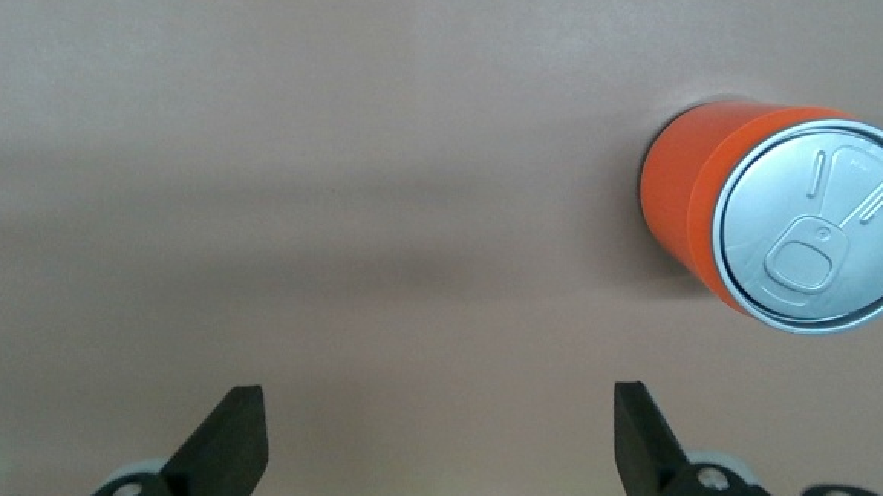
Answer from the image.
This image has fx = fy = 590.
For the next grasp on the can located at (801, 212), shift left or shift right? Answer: right
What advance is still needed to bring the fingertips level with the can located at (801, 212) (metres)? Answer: 0.272
